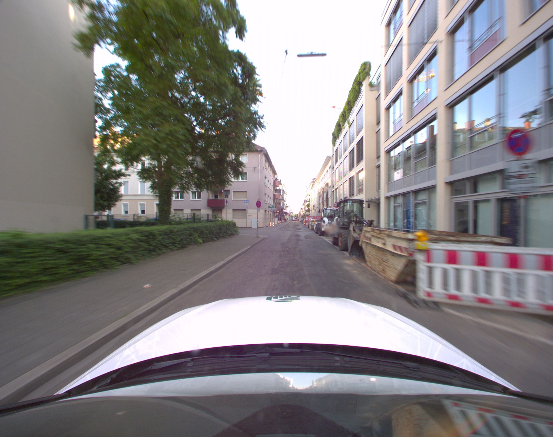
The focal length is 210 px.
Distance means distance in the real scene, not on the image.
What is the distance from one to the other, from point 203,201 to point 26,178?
24219 mm

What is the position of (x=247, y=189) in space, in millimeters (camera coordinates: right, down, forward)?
(-4879, -4107, 30985)

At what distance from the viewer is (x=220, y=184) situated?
1557 centimetres

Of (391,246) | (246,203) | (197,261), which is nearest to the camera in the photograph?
(391,246)

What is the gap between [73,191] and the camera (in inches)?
389

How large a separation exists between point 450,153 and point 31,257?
542 inches

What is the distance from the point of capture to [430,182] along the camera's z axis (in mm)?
10166

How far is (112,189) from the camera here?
17876 mm

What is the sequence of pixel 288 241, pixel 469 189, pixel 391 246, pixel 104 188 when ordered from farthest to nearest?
pixel 104 188 > pixel 288 241 > pixel 469 189 > pixel 391 246

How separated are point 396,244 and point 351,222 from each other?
5910 millimetres

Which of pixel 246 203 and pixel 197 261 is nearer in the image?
pixel 197 261

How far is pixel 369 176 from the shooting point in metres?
19.7

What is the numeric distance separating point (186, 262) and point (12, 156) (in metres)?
6.90

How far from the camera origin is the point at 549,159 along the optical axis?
5646 mm

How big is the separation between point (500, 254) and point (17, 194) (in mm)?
13153

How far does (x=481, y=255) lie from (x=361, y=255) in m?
4.58

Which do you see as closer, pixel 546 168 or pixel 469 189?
pixel 546 168

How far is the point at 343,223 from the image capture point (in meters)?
11.2

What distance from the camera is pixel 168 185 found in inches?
493

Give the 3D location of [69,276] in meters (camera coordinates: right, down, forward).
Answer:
(-4.79, 1.31, 4.69)

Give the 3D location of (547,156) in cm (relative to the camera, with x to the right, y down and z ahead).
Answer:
(717, -162, 556)

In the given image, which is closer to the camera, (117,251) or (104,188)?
(117,251)

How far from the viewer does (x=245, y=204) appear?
31.0 meters
